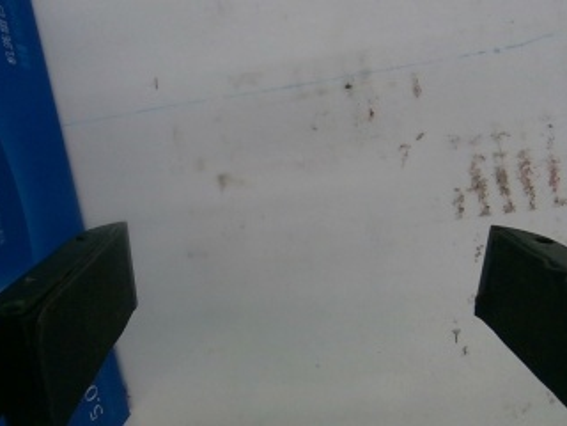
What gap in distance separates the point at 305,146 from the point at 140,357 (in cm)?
14.7

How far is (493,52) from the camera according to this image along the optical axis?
0.182 m

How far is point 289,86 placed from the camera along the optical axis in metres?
0.187

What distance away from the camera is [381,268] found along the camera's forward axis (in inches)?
7.82

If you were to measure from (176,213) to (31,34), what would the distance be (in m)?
0.110

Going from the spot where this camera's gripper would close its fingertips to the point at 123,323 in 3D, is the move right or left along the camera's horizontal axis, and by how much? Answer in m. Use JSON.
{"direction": "left", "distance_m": 0.044}

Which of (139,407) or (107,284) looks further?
(139,407)

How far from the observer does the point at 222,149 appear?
19.3 centimetres

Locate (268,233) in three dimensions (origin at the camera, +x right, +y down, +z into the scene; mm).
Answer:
(-8, 10, 198)

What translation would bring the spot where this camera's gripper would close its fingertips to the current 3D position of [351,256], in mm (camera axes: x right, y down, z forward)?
(30, 15, 84)

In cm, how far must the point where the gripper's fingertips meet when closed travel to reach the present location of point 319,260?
8.8

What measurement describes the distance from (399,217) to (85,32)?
0.181m

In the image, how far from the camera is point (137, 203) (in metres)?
0.198

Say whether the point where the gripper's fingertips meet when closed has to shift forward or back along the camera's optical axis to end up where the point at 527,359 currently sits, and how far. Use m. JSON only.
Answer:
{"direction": "back", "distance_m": 0.032}

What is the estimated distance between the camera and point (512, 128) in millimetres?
187

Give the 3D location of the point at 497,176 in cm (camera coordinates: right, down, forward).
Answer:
(10.3, -1.8, 19.0)

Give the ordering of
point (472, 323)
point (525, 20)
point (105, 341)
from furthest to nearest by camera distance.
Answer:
point (472, 323) > point (525, 20) > point (105, 341)

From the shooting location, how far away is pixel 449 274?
0.649ft

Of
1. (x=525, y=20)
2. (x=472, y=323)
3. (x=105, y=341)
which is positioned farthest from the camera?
(x=472, y=323)

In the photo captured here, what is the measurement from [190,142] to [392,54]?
4.19 inches

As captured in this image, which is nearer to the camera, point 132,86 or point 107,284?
point 107,284

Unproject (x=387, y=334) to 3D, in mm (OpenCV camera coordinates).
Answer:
(54, 64, 204)

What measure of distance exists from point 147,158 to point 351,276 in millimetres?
121

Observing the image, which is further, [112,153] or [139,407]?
[139,407]

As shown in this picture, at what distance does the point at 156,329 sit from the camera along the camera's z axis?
0.208 meters

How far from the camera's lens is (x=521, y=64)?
0.183 m

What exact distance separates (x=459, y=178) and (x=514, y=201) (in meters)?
0.029
